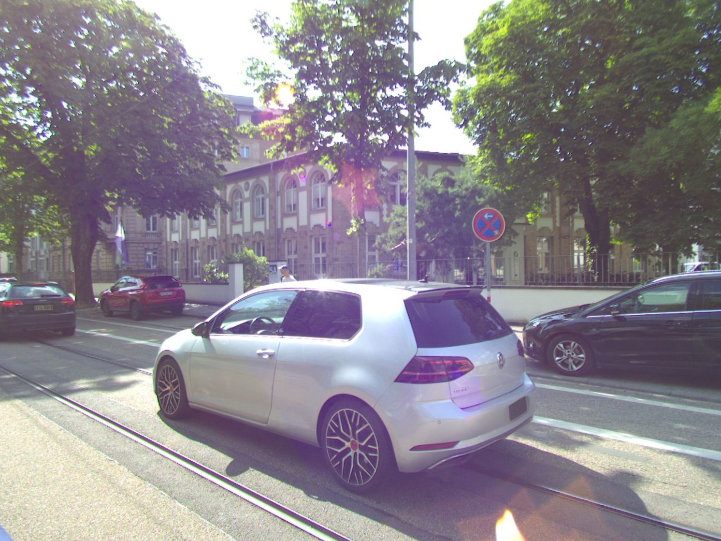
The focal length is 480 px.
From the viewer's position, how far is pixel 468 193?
20.0m

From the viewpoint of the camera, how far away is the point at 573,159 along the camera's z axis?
1910 cm

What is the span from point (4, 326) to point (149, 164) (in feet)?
48.2

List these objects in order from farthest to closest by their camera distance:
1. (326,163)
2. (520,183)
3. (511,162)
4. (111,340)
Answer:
(511,162), (520,183), (111,340), (326,163)

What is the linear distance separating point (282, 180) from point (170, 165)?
8.59m

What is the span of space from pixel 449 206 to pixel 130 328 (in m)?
13.0

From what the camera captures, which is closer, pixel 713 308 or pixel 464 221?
pixel 713 308

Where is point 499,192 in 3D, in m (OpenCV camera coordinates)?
(5.77, -3.15, 20.04)

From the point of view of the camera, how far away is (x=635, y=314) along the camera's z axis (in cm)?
668

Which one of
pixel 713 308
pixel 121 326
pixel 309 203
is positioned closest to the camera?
pixel 713 308

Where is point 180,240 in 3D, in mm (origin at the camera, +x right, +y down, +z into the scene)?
(-13982, -2292, 37147)

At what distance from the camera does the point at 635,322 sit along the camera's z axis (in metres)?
6.64

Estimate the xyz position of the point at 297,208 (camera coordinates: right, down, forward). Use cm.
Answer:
(-367, -350, 2788)

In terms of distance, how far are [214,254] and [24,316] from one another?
2354 cm

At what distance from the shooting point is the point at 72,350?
1018 cm

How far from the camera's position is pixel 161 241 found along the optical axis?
47330 mm

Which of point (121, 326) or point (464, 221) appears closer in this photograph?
point (121, 326)

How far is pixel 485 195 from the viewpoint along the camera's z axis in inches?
764

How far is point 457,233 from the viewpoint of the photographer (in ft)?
63.9

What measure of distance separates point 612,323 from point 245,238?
27092 mm

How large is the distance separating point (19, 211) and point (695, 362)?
115ft

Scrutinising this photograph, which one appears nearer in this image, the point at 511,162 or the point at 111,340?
the point at 111,340

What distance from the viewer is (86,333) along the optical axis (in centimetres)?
1356
